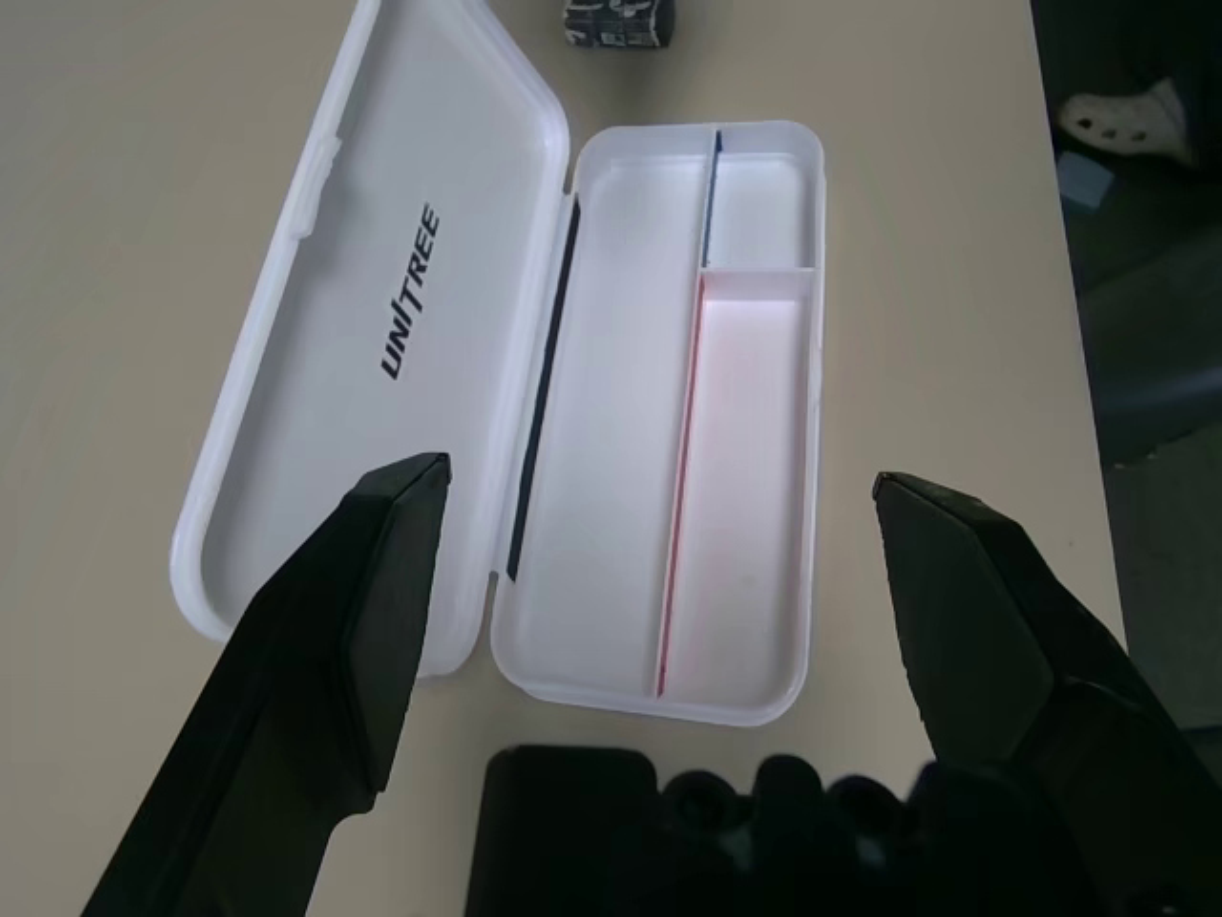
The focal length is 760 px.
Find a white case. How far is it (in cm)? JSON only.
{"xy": [631, 344], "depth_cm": 24.9}
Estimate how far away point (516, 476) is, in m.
0.233
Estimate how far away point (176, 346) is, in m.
0.287
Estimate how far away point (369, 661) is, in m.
0.086
